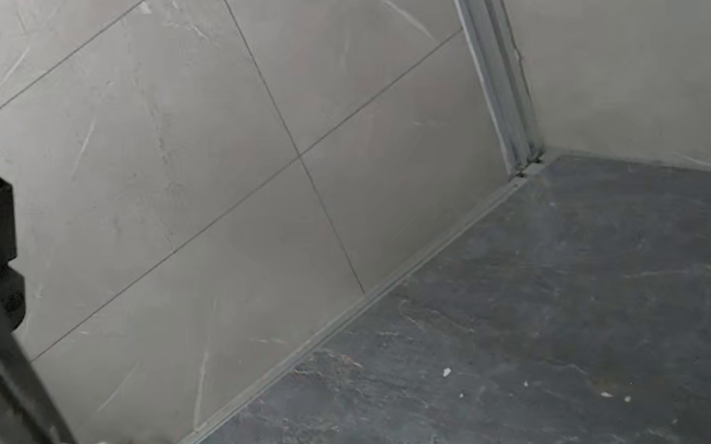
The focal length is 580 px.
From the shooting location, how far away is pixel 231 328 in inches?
30.12

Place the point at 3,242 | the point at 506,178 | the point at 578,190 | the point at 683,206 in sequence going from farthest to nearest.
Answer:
the point at 506,178 > the point at 578,190 > the point at 683,206 > the point at 3,242

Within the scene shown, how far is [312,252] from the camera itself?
813 mm

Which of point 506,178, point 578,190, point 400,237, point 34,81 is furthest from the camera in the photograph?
point 506,178

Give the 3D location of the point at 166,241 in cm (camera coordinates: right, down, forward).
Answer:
(-22.9, 2.1, 69.0)

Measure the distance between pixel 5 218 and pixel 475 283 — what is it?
2.072 ft

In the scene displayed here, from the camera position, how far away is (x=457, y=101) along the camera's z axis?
89.3cm

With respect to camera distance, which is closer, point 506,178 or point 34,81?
point 34,81

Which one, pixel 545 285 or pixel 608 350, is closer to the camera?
pixel 608 350

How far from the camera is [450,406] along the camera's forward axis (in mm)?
611

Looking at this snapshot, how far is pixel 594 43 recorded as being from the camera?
0.80m

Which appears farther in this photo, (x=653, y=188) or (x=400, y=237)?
(x=400, y=237)

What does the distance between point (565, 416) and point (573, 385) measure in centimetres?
3.2

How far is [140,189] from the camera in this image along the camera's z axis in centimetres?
66.0

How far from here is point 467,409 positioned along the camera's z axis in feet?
1.98

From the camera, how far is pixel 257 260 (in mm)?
768

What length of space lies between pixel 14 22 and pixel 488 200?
0.64 meters

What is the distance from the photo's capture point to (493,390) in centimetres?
61.1

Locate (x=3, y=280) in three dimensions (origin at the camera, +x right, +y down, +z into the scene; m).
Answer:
(-0.109, 0.017, 0.160)

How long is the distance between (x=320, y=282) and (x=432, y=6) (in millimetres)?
359

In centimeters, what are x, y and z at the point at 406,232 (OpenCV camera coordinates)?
(5.9, 1.7, 89.1)

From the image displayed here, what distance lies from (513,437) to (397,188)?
0.38 meters

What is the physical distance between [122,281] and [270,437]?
246mm
